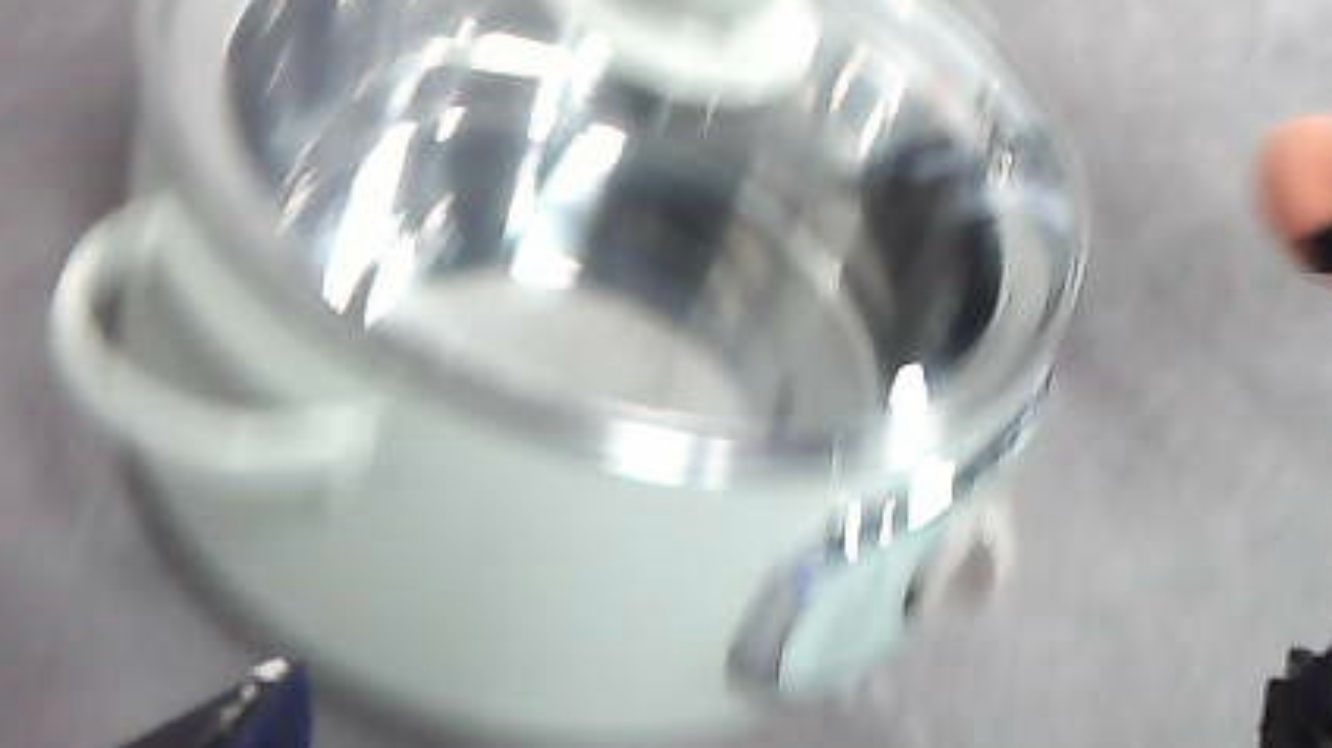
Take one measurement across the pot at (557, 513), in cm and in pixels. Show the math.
Physical span ≈ 21.9 cm
Edges: (136, 142), (1028, 437)
Apparent span = √((1028 − 136)² + (437 − 142)²) = 940 px
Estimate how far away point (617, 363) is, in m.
0.480
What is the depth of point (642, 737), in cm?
37.1
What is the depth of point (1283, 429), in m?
0.592
